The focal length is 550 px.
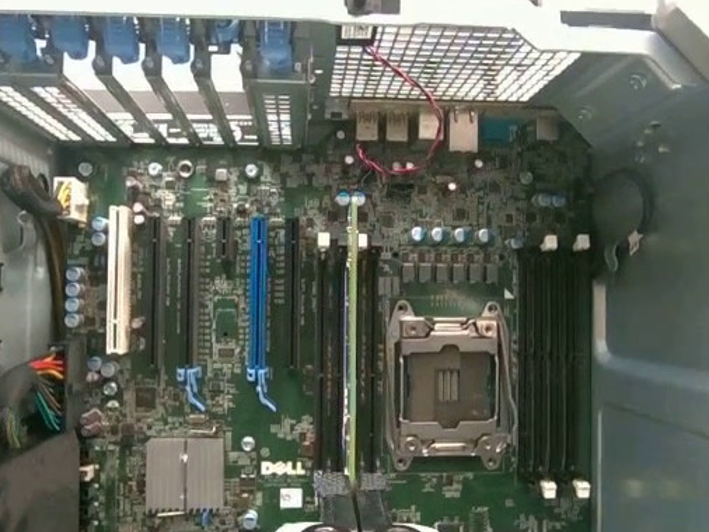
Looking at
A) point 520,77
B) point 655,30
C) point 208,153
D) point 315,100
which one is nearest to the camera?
point 655,30

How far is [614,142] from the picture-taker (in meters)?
0.30

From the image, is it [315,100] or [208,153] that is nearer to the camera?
[315,100]

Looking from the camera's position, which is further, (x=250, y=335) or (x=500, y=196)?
(x=500, y=196)

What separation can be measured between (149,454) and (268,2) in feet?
0.82

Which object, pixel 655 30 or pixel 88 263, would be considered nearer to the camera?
pixel 655 30

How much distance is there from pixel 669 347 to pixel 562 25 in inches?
6.71

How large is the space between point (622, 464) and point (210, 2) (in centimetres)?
31.5

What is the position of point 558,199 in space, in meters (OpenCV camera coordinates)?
(0.126, -0.041, 0.350)

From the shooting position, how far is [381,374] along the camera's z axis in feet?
1.10

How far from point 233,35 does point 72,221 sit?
16.2cm

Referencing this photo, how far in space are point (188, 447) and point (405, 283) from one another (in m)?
0.16

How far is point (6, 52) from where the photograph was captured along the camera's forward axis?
0.21m

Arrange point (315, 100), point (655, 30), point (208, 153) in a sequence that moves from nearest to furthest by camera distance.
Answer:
1. point (655, 30)
2. point (315, 100)
3. point (208, 153)

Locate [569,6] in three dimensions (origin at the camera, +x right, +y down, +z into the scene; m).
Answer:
(0.083, -0.100, 0.219)

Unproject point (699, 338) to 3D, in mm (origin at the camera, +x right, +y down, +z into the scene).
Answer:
(161, 34, 264)

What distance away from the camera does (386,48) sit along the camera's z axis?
24.9 cm

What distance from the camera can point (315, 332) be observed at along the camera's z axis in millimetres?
333

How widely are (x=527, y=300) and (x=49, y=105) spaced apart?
28.6 centimetres

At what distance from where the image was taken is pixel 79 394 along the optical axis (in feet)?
1.01

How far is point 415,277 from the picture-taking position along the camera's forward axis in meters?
0.34

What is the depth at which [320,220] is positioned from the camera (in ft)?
1.11

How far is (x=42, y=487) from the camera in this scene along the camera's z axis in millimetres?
251
